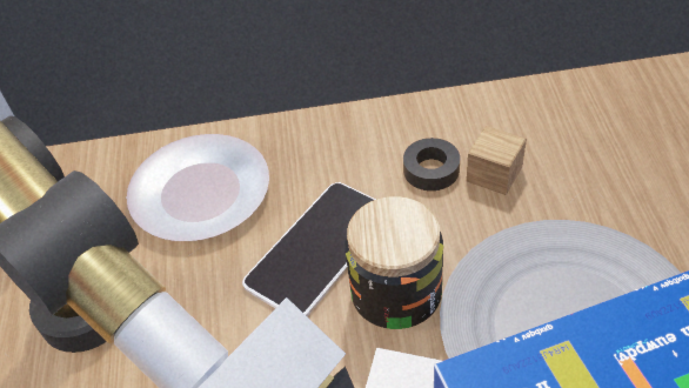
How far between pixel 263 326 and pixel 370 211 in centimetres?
18.6

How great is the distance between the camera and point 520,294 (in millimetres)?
702

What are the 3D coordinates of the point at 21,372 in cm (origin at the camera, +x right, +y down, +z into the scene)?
(-30.0, 16.6, 69.5)

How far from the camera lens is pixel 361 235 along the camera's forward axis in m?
0.645

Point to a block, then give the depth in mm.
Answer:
(495, 160), 761 mm

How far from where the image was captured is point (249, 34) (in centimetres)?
212.6

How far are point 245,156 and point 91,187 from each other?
359mm

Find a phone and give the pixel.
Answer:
[308,253]

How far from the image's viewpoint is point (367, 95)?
75.47 inches

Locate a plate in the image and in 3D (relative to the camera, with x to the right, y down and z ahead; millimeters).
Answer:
(198, 187), at (-160, -7, 827)

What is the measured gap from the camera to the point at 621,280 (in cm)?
70.1

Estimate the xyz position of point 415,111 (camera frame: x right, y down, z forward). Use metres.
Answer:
(0.082, -0.096, 0.885)

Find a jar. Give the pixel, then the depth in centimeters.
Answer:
(395, 262), 62.3 centimeters

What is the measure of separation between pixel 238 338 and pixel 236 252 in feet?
0.333

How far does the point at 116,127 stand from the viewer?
191.6 cm

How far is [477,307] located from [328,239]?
165mm

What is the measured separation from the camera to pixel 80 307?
0.478 m

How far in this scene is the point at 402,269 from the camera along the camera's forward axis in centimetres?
62.3
